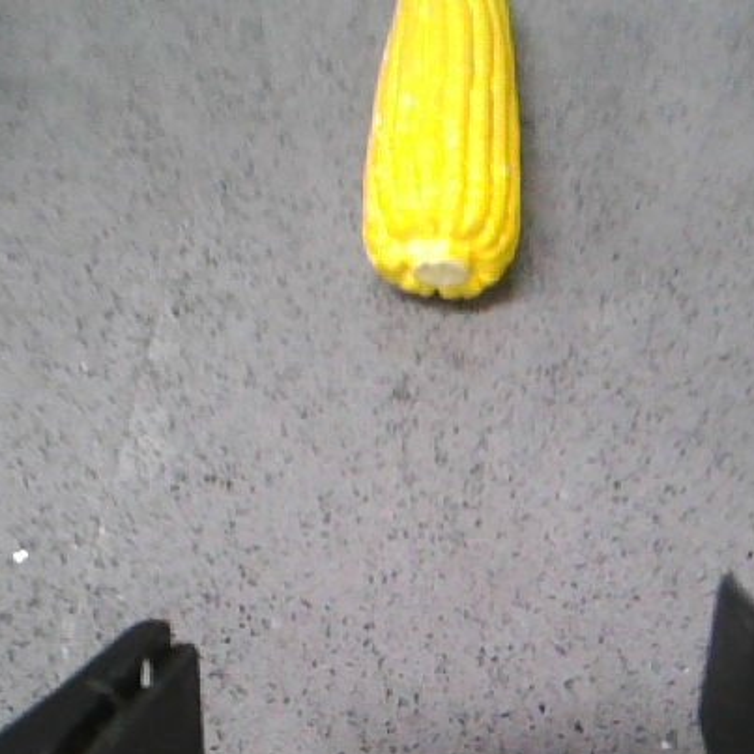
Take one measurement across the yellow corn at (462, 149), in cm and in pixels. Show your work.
Real size ≈ 4.9 cm
Opposite edges: (369, 149), (519, 149)
Size in pixels = 519 - 369 = 150 px
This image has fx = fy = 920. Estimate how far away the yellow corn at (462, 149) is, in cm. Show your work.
Distance from the camera = focal length × real size / size in pixels = 920 × 4.9 / 150 = 30.1 cm
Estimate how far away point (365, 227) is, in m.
0.298
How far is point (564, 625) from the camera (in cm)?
25.3
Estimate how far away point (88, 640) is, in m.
0.253
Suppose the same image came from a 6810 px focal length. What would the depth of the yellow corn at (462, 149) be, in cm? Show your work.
Distance from the camera = focal length × real size / size in pixels = 6810 × 4.9 / 150 = 222.5 cm
